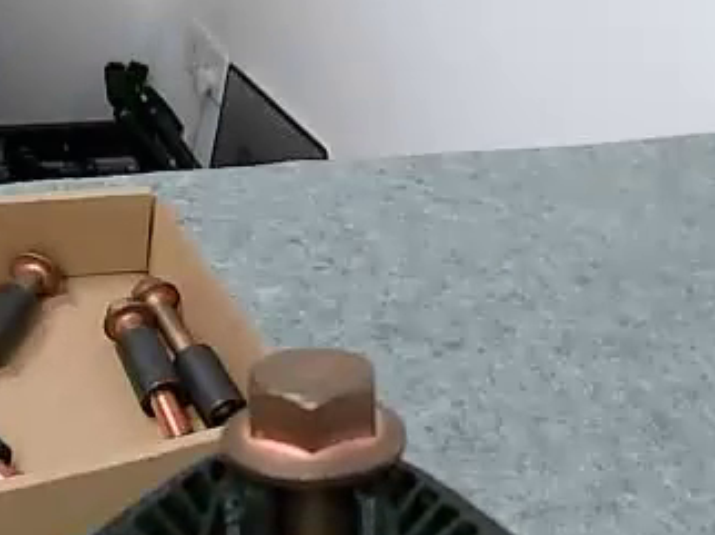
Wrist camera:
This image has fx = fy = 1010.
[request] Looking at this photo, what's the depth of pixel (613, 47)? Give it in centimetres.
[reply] It's about 84.1 centimetres away.
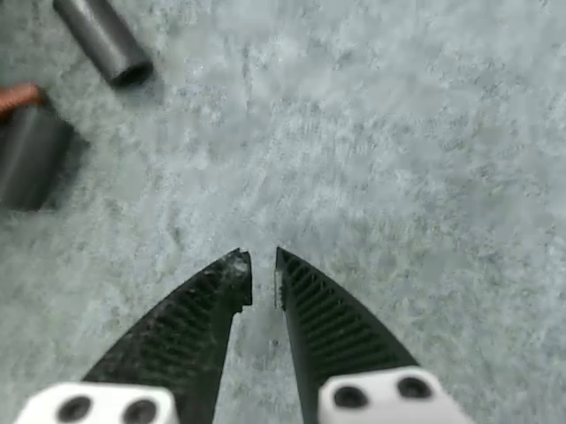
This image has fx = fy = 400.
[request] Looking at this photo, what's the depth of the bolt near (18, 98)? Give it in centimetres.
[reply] It's about 13.8 centimetres away.
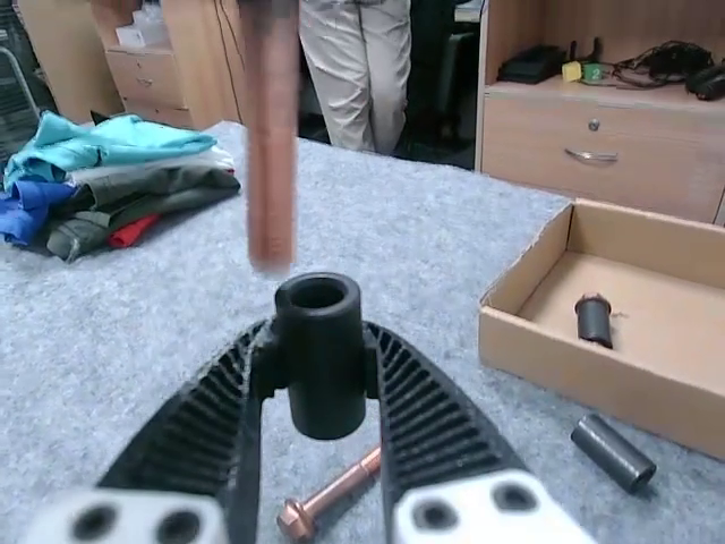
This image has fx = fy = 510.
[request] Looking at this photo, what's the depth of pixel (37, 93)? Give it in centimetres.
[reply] It's about 243.7 centimetres away.
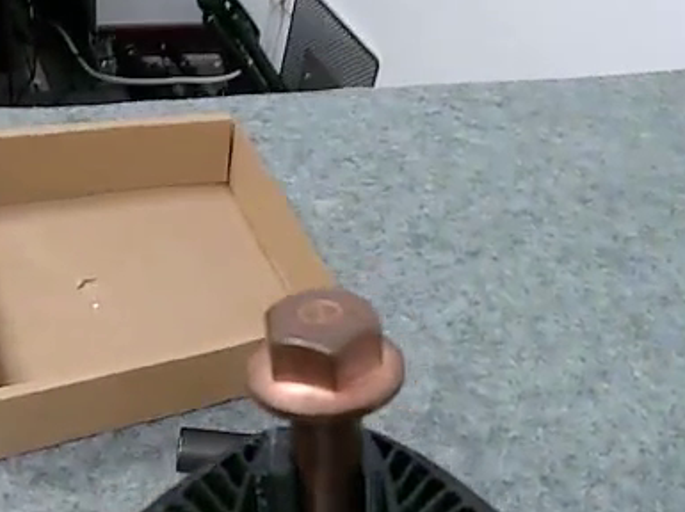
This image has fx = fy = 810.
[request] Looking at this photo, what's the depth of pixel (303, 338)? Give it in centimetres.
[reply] It's about 11.0 centimetres away.
